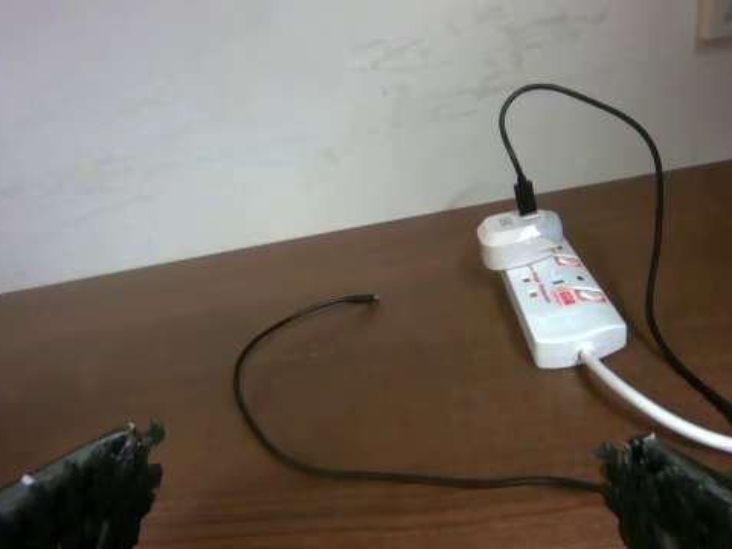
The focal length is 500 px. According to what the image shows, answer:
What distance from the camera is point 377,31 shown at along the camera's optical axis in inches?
21.00

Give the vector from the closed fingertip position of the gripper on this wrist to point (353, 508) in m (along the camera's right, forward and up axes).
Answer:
(-0.011, 0.194, -0.102)

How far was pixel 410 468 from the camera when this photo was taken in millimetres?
303

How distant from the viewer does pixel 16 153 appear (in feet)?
2.036

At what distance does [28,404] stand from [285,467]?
0.949 ft

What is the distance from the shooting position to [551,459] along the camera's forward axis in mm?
285

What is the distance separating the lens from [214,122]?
23.23 inches

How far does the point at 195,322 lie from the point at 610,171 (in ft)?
1.684

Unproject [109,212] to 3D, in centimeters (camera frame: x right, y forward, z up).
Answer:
(-33.2, 65.3, 8.0)

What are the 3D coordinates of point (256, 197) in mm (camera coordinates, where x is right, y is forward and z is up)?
(-137, 634, 98)

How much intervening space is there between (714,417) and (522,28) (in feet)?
1.395

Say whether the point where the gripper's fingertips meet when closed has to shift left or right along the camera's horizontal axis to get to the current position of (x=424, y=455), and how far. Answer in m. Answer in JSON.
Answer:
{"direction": "right", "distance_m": 0.033}

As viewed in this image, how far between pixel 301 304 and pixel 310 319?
3.5 centimetres

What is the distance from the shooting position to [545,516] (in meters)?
0.256

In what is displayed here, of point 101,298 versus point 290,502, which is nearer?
point 290,502

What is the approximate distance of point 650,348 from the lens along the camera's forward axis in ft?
1.118

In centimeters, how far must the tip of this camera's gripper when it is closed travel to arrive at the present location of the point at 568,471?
22.6

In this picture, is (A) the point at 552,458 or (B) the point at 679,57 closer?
(A) the point at 552,458

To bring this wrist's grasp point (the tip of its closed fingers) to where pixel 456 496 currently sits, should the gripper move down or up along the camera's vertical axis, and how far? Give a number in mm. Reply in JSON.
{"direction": "down", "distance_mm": 92}

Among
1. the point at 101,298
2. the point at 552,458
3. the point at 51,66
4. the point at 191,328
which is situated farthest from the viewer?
the point at 101,298

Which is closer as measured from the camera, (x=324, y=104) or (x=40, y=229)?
(x=324, y=104)

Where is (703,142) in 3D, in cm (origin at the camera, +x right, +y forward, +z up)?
(40.1, 56.5, 15.7)

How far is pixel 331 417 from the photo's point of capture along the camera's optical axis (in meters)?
0.358

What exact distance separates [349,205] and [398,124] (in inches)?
4.65

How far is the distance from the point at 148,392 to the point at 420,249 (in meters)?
0.305

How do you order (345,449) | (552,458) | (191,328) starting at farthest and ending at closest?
(191,328) → (345,449) → (552,458)

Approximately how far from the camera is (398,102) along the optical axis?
1.865 feet
